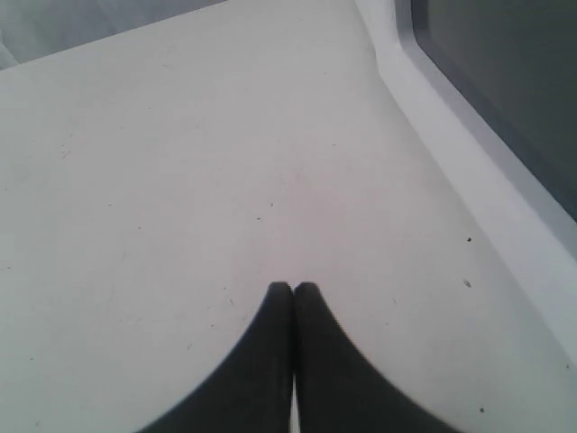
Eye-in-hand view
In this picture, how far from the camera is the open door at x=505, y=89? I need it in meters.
About 0.237 m from the camera.
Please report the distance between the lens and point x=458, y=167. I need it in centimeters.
About 28.5 cm from the camera.
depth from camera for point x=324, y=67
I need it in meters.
Around 0.477 m.
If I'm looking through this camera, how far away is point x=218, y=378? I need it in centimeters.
I'd say 7.4 cm.
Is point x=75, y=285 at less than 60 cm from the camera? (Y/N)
Y
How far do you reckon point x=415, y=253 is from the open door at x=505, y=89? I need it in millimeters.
About 109 mm, straight-line.
